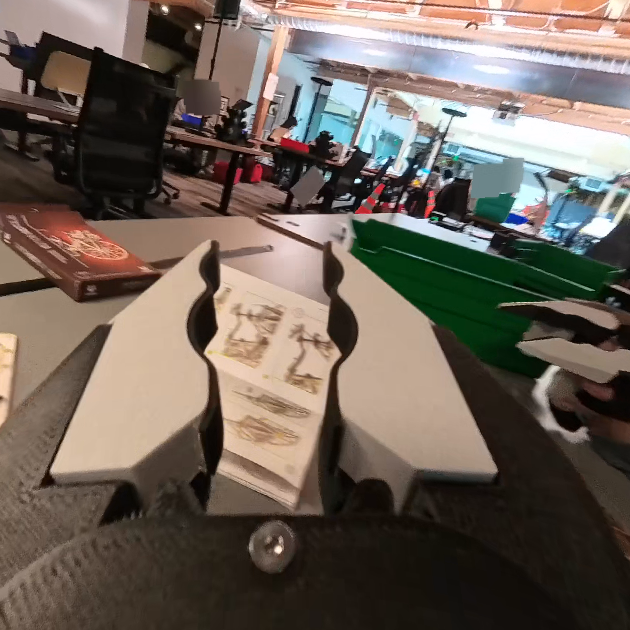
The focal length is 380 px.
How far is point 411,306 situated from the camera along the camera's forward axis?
10.4cm

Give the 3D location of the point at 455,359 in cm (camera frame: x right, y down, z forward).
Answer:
(3.0, 0.9, 8.9)

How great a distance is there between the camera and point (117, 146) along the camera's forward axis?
182.8cm

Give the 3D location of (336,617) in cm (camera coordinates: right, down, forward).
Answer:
(0.2, 3.4, 4.8)

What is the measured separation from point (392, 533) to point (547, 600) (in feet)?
0.060

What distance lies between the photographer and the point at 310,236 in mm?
813

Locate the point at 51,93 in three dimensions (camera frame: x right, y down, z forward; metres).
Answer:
(-2.478, -2.096, 3.193)

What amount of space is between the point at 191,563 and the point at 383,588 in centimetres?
2.4

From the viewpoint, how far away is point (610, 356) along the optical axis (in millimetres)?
313

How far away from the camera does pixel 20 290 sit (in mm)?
314

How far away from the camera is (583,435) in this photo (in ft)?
1.364

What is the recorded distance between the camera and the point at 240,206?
4319 millimetres

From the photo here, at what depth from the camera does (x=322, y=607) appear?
0.048 meters

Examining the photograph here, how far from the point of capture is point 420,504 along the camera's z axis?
0.068 metres

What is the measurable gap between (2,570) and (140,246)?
498mm
